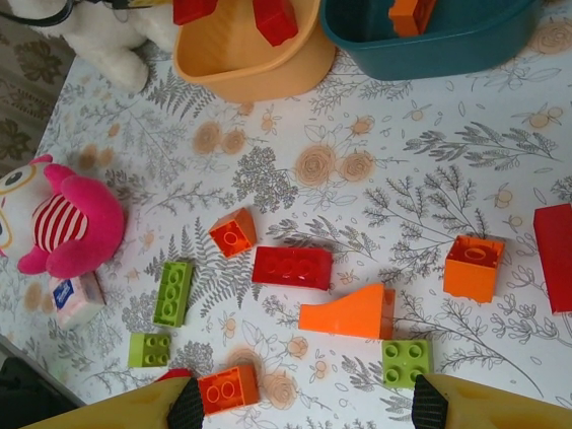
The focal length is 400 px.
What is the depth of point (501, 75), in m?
0.302
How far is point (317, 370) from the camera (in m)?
0.317
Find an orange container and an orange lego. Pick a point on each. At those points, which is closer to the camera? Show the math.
Orange container: pixel (222, 53), depth ≈ 44.2 cm
Orange lego: pixel (362, 314), depth ≈ 27.7 cm
Comparison: 27.7 < 44.2
Closer to the camera: orange lego
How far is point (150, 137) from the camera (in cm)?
48.7
